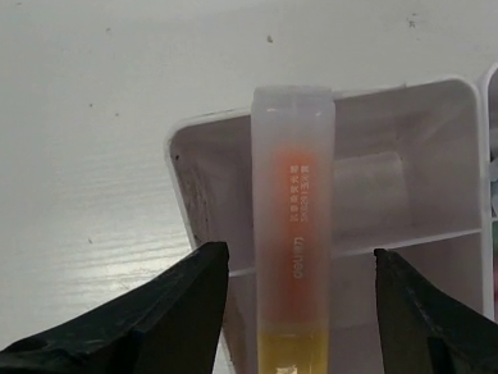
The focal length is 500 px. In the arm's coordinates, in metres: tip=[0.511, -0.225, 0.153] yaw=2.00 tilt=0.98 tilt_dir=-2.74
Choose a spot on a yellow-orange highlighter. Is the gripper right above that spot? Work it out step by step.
Yellow-orange highlighter: at (291, 274)
Spot straight below the gripper: (298, 258)
Error right in the image ≈ -0.002 m
Error up in the image ≈ -0.005 m
Image right, in the arm's axes = (cos(yaw), sin(yaw)) = (cos(2.00), sin(2.00)) = (-0.416, 0.909)
Image up, in the arm's axes = (-sin(yaw), cos(yaw)) = (-0.909, -0.416)
Move = error right * image right + error up * image up = -0.002 * (-0.416, 0.909) + (-0.005) * (-0.909, -0.416) = (0.005, 0.000) m
Target = tip + move = (0.511, -0.225) + (0.005, 0.000) = (0.516, -0.225) m
Distance to move = sqrt(0.005^2 + 0.000^2) = 0.005 m
Lined up (within 0.02 m)? 0.005 < 0.02, so yes
